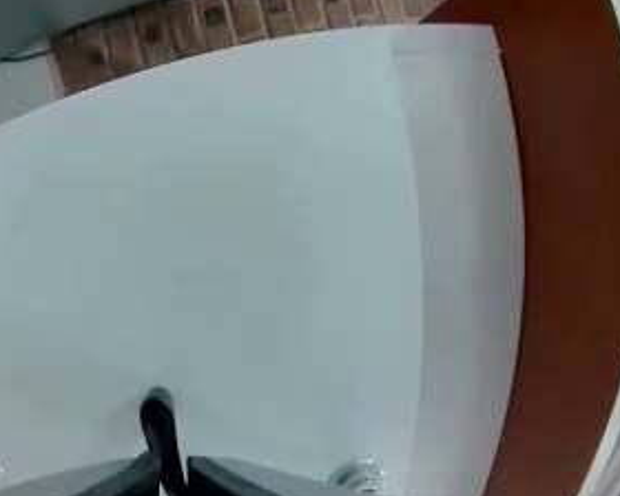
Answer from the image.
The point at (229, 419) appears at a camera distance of 10 centimetres.
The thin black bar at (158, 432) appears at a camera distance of 9 centimetres.
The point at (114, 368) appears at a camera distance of 9 centimetres.
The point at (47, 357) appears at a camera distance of 8 centimetres.
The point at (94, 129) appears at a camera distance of 8 centimetres.
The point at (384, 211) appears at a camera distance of 11 centimetres.
